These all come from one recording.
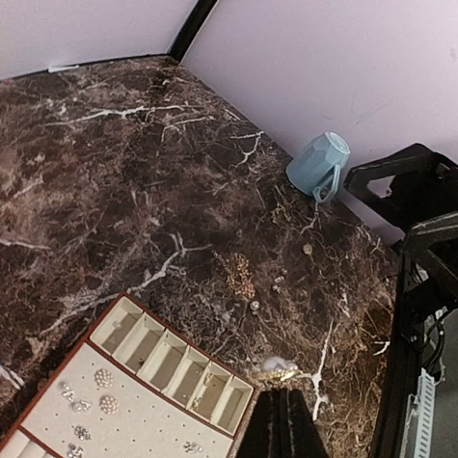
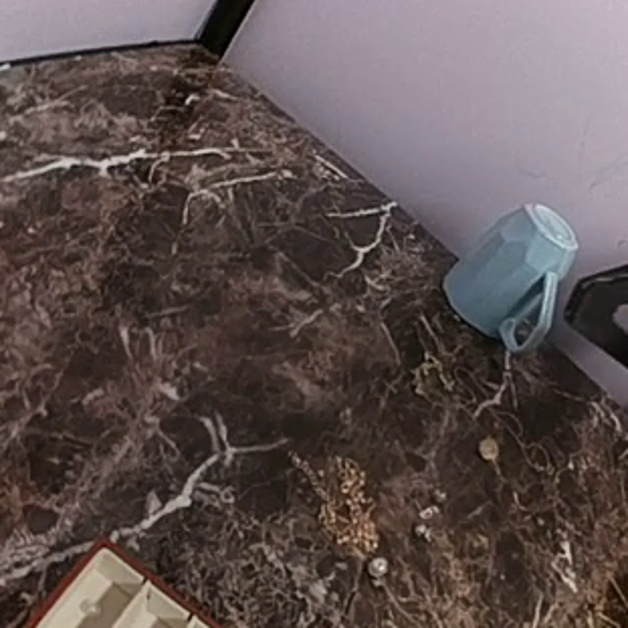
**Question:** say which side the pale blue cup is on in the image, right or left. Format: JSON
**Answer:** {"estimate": "right"}

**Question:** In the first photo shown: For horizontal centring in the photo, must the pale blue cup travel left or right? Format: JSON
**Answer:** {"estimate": "left"}

